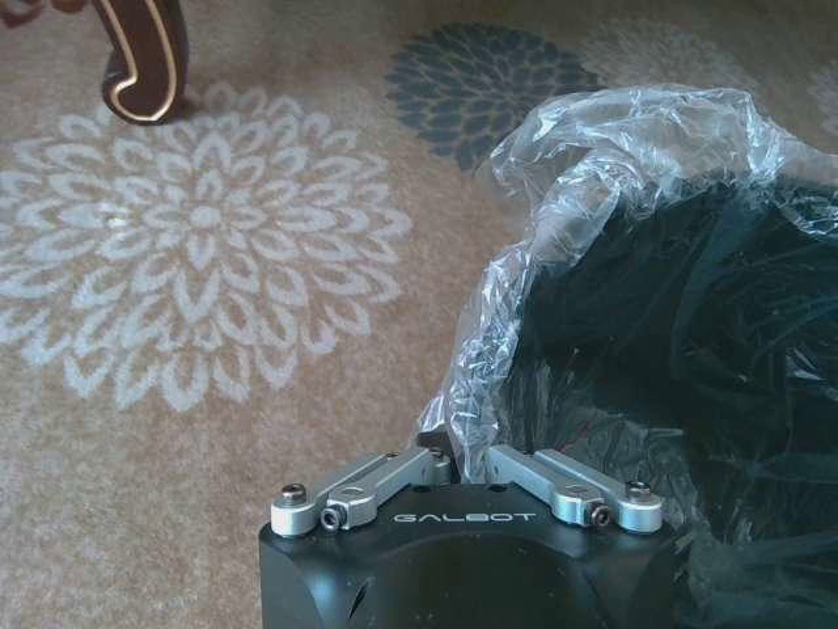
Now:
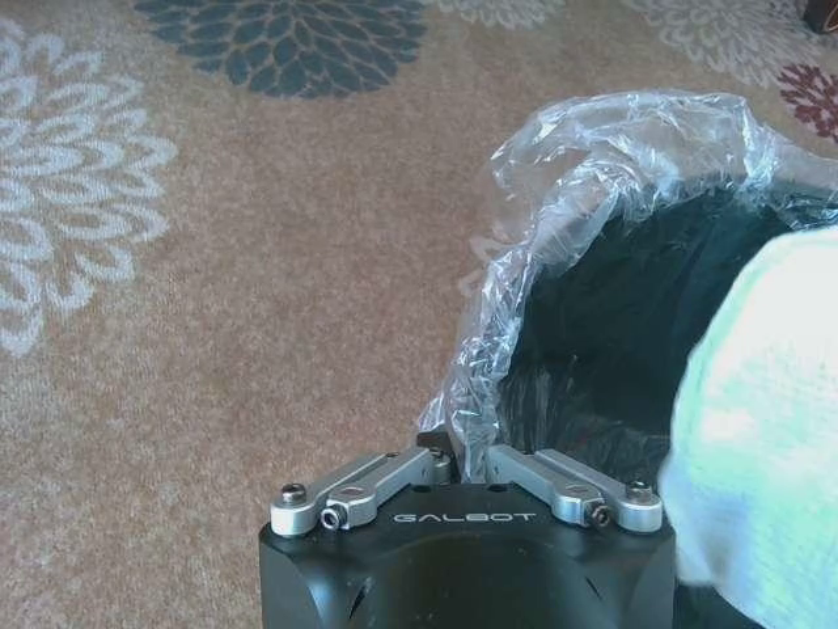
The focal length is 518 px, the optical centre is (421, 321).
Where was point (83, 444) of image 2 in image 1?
[319, 480]
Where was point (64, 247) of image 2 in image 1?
[317, 297]
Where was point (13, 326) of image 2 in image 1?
[274, 362]
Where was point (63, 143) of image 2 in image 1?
[322, 206]
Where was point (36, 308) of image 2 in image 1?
[292, 348]
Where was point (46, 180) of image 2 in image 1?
[308, 236]
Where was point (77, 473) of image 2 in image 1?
hidden
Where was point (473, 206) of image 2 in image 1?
hidden
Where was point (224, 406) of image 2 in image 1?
hidden
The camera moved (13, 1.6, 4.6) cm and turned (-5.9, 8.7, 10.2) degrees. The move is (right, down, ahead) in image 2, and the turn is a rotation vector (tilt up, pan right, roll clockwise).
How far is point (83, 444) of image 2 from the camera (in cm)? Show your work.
In image 1: (319, 480)
Lens distortion: small
Corrected for the turn = (319, 480) rotated by (5.9, -8.7, -10.2) degrees = (265, 451)
Disparity in x = 265 - 83 = 182 px
Pixels from centre = 265 - 421 = -156 px
Depth = (focal length · move right - pixels from centre · move ahead) / disparity = (518 · 13 - (-156) · 4.6) / 182 = (6734 - (-717.6)) / 182 = 7451.6 / 182 = 40.9 cm
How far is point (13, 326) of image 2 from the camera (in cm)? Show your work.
In image 1: (274, 362)
Lens distortion: small
Corrected for the turn = (274, 362) rotated by (5.9, -8.7, -10.2) degrees = (191, 343)
Disparity in x = 191 - 13 = 178 px
Pixels from centre = 191 - 421 = -230 px
Depth = (focal length · move right - pixels from centre · move ahead) / disparity = (518 · 13 - (-230) · 4.6) / 178 = (6734 - (-1058)) / 178 = 7792 / 178 = 43.8 cm
